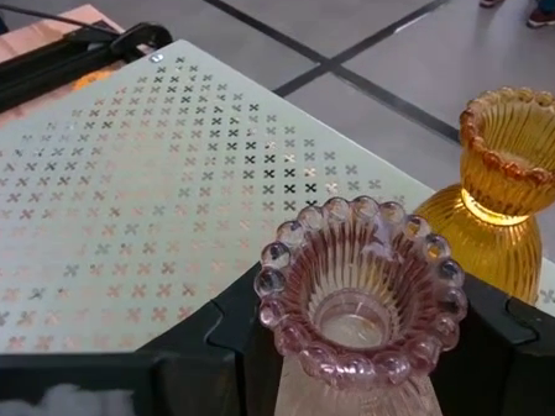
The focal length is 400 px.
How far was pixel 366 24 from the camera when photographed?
7.005 feet

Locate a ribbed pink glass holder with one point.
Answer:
(359, 305)

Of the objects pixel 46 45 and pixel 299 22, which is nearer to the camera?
pixel 46 45

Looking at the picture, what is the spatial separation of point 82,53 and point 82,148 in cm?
37.3

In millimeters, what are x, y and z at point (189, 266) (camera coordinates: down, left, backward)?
(27, 40, -191)

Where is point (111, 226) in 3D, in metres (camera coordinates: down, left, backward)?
(0.009, 0.081, -0.208)

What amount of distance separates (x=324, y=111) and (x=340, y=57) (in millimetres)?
417

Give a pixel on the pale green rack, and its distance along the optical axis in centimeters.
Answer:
[109,216], 21.1 centimeters

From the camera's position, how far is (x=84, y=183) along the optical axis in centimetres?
22.8

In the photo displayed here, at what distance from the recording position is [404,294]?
8.1 centimetres

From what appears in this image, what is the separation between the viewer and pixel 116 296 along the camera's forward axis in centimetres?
18.4

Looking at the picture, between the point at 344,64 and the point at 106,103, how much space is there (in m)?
1.83

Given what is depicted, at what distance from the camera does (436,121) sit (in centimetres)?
165.2

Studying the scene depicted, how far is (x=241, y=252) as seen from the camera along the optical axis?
193mm

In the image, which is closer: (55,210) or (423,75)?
(55,210)

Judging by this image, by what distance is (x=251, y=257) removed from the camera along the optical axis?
0.625ft

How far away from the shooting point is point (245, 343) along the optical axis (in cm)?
6.2

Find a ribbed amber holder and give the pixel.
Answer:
(514,184)

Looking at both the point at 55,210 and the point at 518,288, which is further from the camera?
the point at 55,210

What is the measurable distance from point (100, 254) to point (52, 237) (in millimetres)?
29
